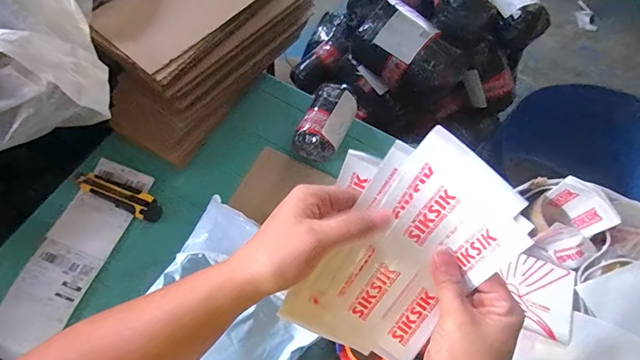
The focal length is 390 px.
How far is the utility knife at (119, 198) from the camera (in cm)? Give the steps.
Edge pixels: (80, 176), (161, 216)
Real size parallel to the image plane ≈ 14.8 cm
Size in pixels = √((161 - 80)² + (216 - 176)²) = 90 px
Depth = focal length × real size / size in pixels = 390 × 14.8 / 90 = 64.1 cm
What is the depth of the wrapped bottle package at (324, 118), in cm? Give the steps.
Edge pixels: (346, 84), (306, 159)
Real size parallel to the image plane ≈ 14.9 cm
Size in pixels = √((346 - 306)² + (159 - 84)²) = 85 px
Depth = focal length × real size / size in pixels = 390 × 14.9 / 85 = 68.4 cm
